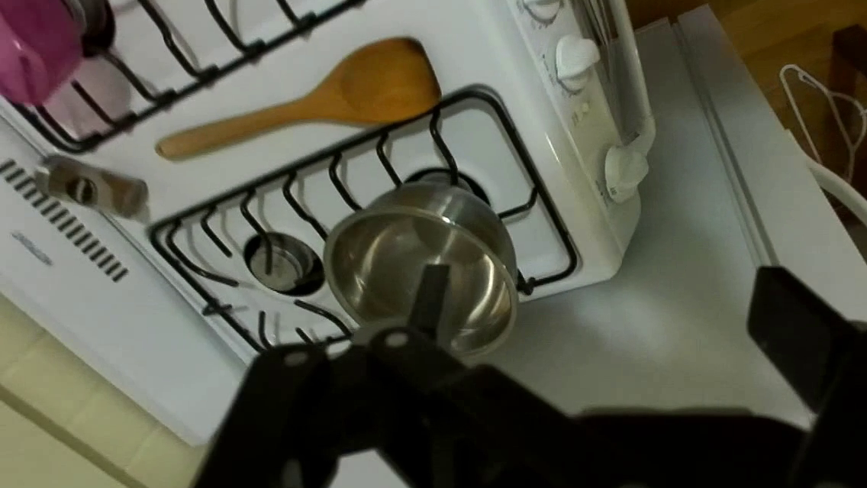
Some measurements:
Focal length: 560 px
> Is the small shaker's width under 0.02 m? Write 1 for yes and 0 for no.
0
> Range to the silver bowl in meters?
0.542
